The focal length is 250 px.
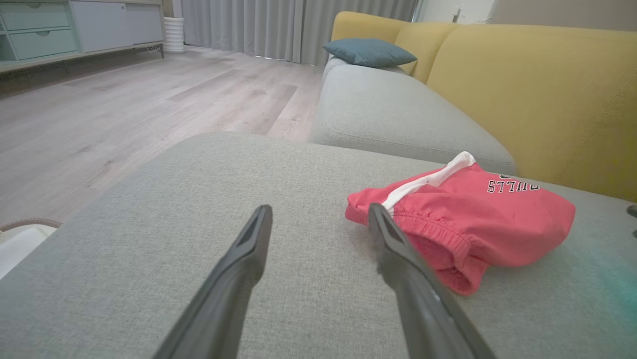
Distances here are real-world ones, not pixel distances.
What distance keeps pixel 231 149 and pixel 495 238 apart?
14.22 inches

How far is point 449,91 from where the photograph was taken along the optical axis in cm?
119.8

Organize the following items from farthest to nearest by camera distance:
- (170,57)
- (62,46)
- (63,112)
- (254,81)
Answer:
(170,57) → (254,81) → (62,46) → (63,112)

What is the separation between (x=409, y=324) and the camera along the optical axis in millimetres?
68

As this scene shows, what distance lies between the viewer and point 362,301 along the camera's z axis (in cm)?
19.4

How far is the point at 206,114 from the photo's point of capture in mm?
1447

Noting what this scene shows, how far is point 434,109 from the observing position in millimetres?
821

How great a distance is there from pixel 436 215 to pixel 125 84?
220.7cm

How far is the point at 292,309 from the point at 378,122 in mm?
567

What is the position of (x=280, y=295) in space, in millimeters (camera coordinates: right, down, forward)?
(-30, 93, 191)

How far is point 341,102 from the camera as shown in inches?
30.63

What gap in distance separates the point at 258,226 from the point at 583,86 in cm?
82.1

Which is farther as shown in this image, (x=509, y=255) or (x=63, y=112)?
(x=63, y=112)

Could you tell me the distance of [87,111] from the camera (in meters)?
1.267

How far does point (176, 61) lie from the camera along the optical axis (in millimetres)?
2542

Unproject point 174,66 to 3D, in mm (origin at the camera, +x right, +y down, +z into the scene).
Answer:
(-1360, -1067, 2318)

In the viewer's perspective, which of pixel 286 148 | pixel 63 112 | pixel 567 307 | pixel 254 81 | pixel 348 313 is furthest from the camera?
pixel 254 81

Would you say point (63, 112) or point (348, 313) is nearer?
point (348, 313)

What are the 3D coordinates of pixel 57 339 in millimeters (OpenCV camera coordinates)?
(-179, 109, 149)

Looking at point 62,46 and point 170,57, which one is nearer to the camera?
point 62,46

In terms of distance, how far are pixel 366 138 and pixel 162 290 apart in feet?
1.747

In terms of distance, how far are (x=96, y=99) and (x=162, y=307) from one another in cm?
180.3

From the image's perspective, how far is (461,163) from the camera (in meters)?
0.379
